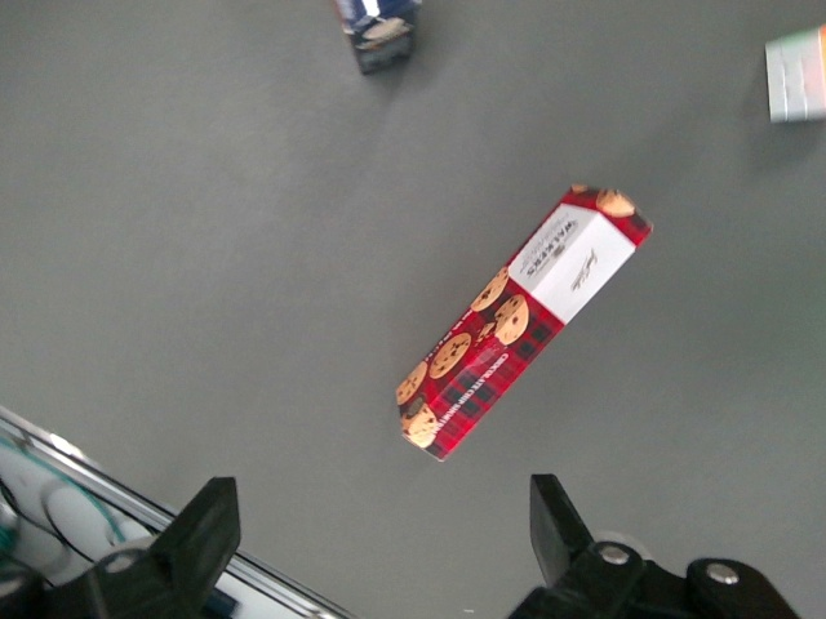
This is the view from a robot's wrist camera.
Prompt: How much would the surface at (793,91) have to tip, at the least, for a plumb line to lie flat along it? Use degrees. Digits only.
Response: 15

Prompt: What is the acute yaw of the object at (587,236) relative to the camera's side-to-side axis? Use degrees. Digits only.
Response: 50

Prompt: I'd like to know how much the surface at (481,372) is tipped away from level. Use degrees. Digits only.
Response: 3

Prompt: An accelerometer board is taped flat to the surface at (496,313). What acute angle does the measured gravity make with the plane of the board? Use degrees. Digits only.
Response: 3

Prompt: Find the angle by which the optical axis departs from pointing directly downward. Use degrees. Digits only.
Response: 15

